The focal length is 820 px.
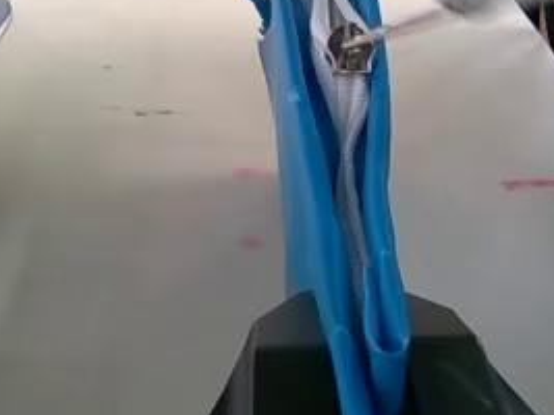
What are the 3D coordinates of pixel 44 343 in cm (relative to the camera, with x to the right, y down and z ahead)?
(-5.1, 3.0, 17.6)

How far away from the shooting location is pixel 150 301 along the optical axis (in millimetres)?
187

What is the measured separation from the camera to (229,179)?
0.775 feet

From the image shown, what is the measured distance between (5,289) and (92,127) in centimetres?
8.1

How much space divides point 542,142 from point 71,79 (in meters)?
0.160

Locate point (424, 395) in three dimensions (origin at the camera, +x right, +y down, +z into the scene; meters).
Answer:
(0.012, 0.016, 0.068)

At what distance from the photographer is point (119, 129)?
0.257m

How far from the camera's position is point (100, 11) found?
1.092 feet

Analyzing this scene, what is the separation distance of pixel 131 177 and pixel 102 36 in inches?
3.97

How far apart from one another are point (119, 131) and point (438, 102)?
0.369ft

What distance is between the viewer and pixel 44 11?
0.330 m

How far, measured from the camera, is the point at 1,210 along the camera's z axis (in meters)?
0.217

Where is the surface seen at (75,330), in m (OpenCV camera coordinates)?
(-0.045, 0.027, 0.179)

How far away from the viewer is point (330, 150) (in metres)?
0.102

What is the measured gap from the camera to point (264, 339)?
7.6cm

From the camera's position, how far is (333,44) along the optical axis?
112 millimetres
